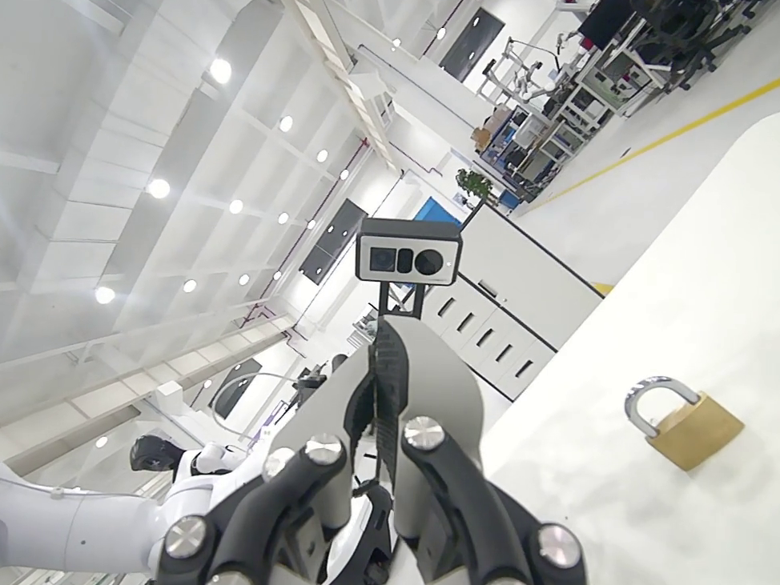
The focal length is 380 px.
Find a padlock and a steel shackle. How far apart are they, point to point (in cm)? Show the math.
Padlock: at (696, 431), depth ≈ 22.0 cm
Steel shackle: at (660, 381), depth ≈ 22.1 cm
Difference across the image ≈ 3.9 cm
Depth difference = 22.1 - 22.0 = 0.1 cm
Distance = √(difference across the image² + depth difference²) = √(3.9² + 0.1²) = 3.9 cm
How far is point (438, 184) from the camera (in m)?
6.13
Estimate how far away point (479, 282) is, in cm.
203.0
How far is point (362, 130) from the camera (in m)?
6.26
